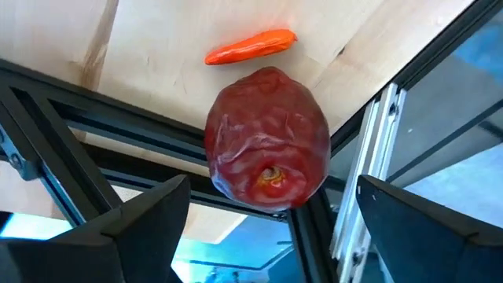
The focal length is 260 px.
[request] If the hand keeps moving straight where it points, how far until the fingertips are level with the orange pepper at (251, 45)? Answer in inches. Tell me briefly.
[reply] 2.8 in in the pointing direction.
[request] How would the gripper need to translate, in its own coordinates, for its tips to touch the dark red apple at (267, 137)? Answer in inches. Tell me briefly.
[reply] It's 0.1 in left, 0.6 in up and 0.8 in forward.
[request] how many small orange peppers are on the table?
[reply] there's just one small orange pepper.
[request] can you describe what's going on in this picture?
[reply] a gripper with two dark fingers is over a dark red, round fruit-like object, with a thin orange pepper lying nearby on a light wooden surface. black metal framing runs around the edge of the surface, and there are bluish areas beyond it.
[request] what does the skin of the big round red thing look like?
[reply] it's shiny and wrinkled, with uneven dents.
